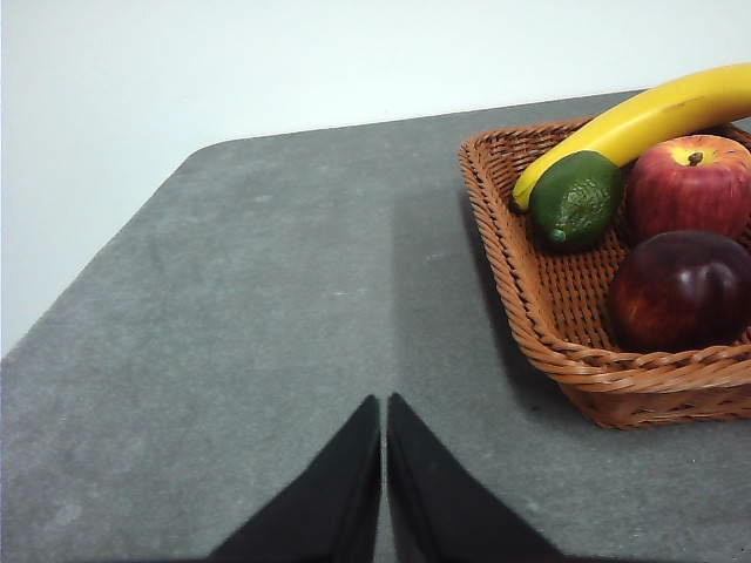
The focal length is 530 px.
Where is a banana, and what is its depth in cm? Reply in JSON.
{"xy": [712, 96], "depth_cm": 35.3}
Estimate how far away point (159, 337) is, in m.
0.36
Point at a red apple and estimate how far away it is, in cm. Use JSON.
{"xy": [689, 182], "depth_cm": 29.9}
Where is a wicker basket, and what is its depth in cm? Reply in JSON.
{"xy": [552, 292], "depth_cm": 32.8}
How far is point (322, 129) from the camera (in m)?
0.71
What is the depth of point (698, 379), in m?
0.20
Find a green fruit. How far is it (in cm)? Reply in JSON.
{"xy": [575, 198], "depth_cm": 33.1}
